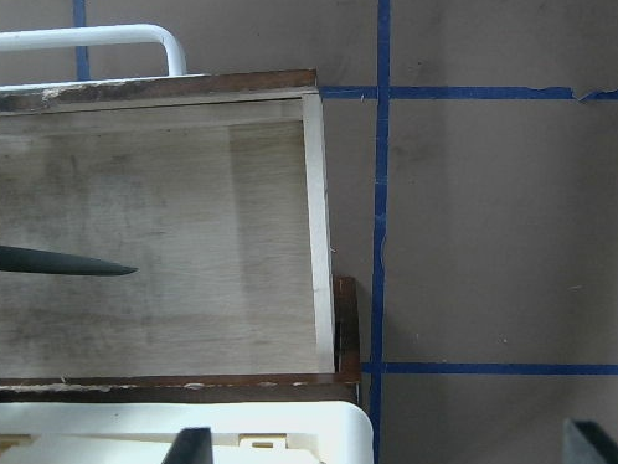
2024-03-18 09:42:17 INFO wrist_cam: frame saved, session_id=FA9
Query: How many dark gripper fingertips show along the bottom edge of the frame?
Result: Two dark fingertips show along the bottom edge.
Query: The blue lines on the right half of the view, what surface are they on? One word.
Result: Floor
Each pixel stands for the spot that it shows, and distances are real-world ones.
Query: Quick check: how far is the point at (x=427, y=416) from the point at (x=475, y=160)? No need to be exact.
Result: 9 in.
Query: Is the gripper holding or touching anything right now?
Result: Nothing that can be seen
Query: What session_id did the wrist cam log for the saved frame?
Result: The logged session_id is FA9.
